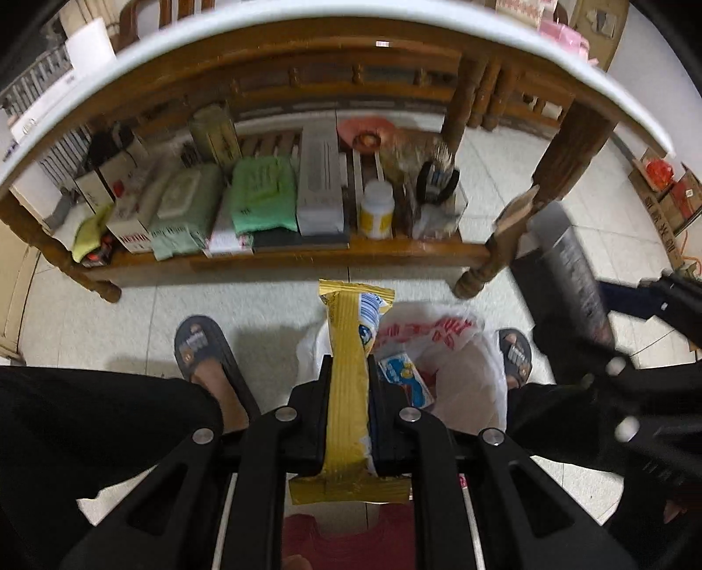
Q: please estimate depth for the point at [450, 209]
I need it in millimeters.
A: About 363 millimeters.
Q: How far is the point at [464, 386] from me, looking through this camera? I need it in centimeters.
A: It's 33.3 centimeters away.
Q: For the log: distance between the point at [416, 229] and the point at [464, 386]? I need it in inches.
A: It comes to 9.5 inches.
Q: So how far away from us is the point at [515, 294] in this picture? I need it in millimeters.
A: Close to 570 millimeters.
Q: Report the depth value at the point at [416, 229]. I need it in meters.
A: Roughly 0.393 meters.
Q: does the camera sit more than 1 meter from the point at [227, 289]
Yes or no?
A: No.
